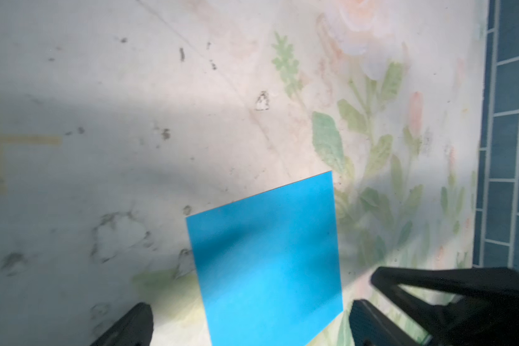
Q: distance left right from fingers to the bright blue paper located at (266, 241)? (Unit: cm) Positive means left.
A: -0.9
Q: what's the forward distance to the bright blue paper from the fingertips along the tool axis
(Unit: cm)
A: 4.4
